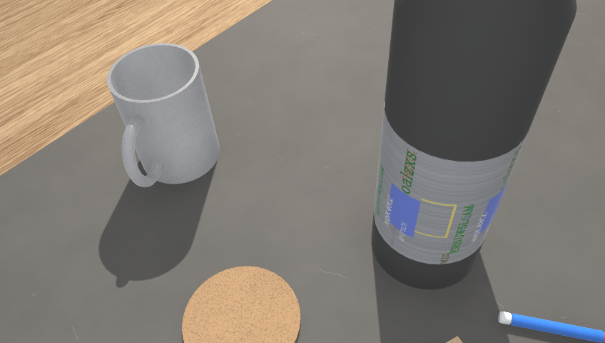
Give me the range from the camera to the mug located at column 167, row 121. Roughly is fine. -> 435 mm.
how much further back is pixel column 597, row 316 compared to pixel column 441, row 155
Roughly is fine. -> By about 98 mm.
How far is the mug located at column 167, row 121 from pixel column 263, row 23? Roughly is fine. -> Looks like 271 mm.
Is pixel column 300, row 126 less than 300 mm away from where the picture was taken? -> No.
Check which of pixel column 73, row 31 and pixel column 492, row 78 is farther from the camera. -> Pixel column 73, row 31 is deeper.
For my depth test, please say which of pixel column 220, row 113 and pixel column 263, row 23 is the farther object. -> Pixel column 263, row 23 lies farther out.
